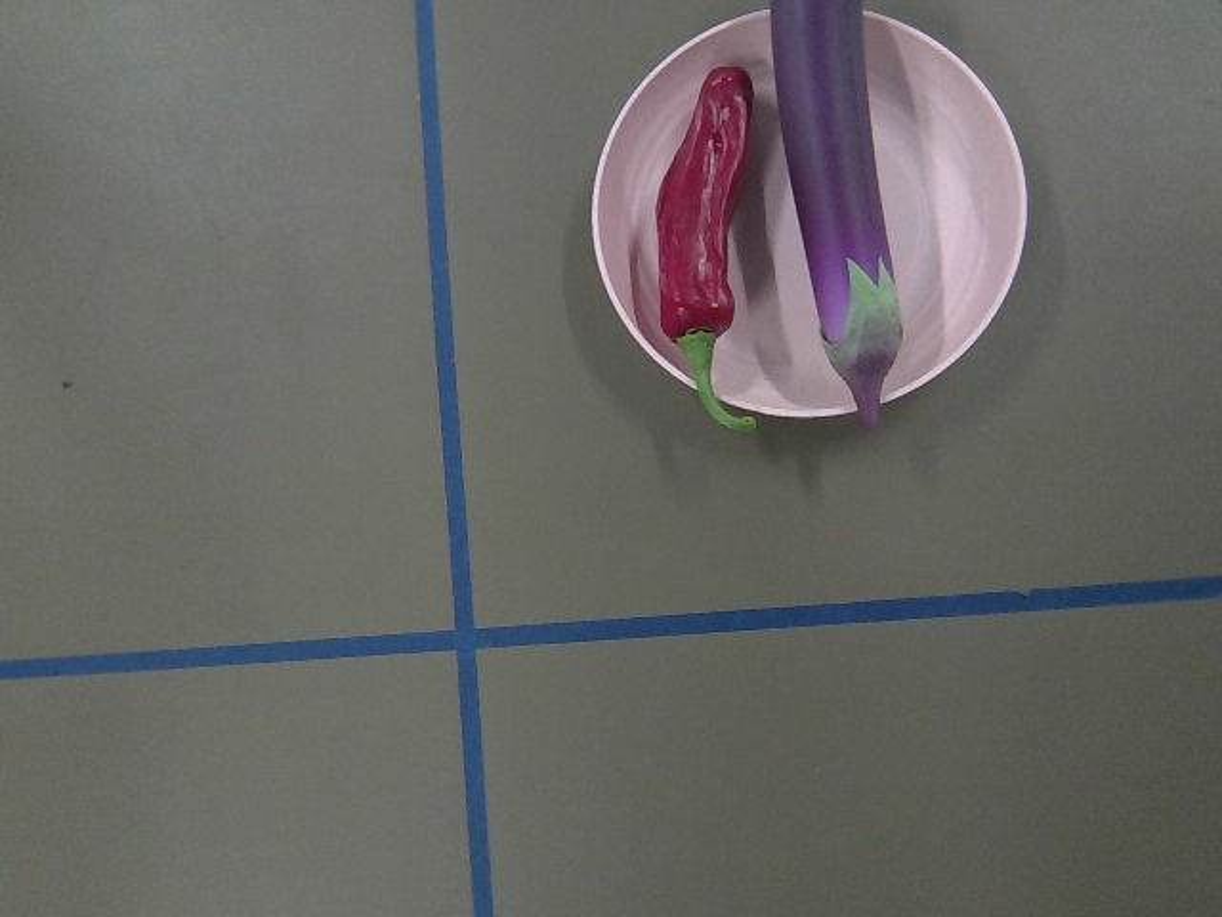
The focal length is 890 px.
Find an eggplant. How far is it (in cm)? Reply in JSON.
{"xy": [816, 33], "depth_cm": 38.7}
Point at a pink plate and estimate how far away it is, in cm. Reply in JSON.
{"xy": [951, 182], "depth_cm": 42.8}
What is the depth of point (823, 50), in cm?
38.8
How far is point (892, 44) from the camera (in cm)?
42.3
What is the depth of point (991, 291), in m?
0.406
